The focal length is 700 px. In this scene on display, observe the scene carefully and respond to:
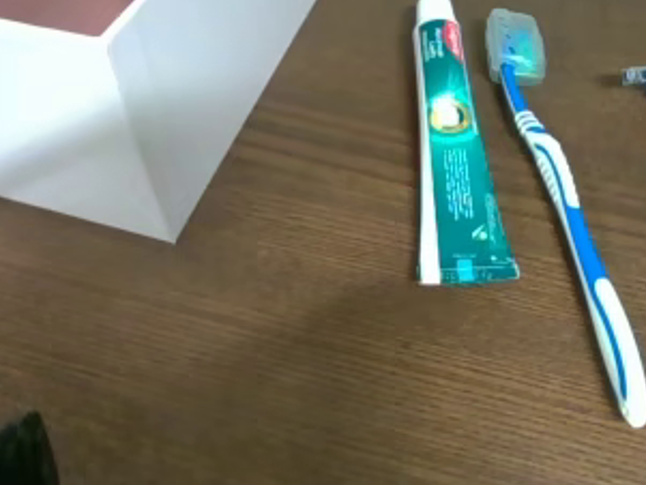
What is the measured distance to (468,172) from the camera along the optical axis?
0.832ft

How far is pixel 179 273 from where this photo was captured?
0.829ft

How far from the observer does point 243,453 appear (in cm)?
21.5

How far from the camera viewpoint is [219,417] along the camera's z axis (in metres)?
0.222

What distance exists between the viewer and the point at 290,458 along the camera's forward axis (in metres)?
0.214

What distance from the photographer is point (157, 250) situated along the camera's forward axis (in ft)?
0.848

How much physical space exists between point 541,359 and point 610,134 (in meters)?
0.112

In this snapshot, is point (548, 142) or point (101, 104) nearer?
point (101, 104)

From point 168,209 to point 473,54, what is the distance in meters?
0.159

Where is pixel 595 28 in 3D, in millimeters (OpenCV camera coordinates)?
(133, -104, 321)

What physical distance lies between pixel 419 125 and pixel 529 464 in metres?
0.142

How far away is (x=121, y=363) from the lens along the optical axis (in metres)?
0.234

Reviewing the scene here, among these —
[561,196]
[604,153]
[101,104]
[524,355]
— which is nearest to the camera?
[101,104]

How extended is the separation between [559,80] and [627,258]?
0.315 feet

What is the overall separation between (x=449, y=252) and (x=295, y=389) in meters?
0.070

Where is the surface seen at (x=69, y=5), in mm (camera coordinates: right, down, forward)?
(-122, -115, 342)

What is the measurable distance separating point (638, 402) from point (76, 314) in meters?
0.186

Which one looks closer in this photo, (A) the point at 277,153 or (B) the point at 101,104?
(B) the point at 101,104

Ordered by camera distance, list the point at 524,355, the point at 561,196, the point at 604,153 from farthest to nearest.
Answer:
the point at 604,153
the point at 561,196
the point at 524,355

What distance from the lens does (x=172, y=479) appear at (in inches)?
8.38

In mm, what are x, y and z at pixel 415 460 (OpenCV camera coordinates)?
(28, 65, 211)

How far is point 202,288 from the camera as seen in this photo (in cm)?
24.9

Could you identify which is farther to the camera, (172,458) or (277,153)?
(277,153)
